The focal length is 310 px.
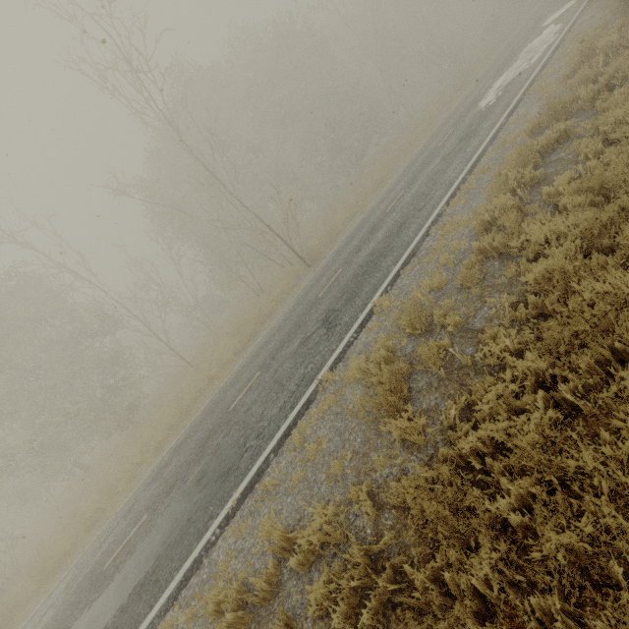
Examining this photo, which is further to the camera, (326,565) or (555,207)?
(555,207)

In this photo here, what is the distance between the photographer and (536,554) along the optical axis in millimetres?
2434

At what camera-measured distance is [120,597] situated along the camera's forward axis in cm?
673

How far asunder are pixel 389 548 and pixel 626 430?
2698 mm

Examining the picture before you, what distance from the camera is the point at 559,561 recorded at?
7.98ft

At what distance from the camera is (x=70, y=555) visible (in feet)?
40.6

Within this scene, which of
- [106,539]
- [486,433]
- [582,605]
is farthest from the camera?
[106,539]

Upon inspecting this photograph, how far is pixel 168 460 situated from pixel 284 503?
7507mm

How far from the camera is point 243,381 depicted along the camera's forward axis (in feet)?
36.4

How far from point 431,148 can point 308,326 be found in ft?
39.4

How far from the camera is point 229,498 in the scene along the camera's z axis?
6.51m

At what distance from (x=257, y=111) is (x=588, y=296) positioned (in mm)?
33108

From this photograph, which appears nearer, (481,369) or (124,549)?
(481,369)

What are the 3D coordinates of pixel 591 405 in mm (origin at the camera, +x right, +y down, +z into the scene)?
(2794, 918, 3176)

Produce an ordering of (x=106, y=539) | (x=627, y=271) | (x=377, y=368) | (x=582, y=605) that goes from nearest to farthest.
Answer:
(x=582, y=605)
(x=627, y=271)
(x=377, y=368)
(x=106, y=539)

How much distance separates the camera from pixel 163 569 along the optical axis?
635cm

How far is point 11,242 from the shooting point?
17.5 metres

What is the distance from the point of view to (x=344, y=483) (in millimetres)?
4793

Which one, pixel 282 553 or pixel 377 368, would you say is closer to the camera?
pixel 282 553

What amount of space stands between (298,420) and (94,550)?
898 centimetres

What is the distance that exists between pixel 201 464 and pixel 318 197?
28234 mm

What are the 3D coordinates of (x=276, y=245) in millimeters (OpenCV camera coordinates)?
(-2598, -4757, 21594)

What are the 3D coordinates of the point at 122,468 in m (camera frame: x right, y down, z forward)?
(-9.20, 7.37, 15.06)
